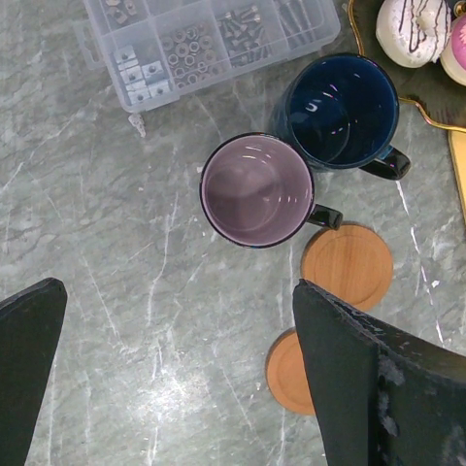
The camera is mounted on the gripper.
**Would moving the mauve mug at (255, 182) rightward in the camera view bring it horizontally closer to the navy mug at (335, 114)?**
yes

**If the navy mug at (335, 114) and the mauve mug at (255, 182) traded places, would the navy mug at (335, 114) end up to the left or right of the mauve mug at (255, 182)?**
left

